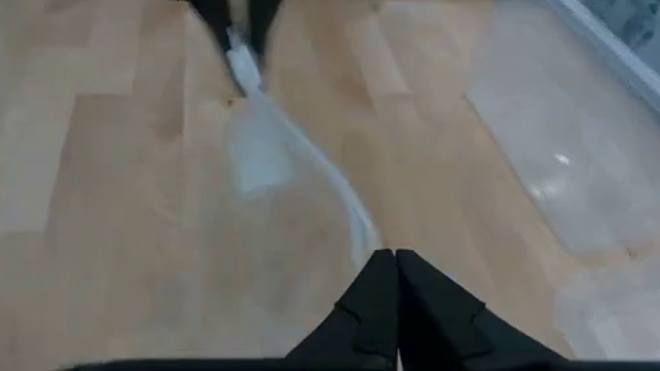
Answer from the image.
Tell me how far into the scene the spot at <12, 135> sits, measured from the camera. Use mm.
About 335 millimeters.
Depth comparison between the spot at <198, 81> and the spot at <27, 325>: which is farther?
The spot at <198, 81>.
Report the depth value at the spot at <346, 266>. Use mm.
About 305 millimeters.
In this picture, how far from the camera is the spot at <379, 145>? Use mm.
About 387 millimeters.
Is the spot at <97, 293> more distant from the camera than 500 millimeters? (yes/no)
No.
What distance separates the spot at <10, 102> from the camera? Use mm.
About 354 millimeters.
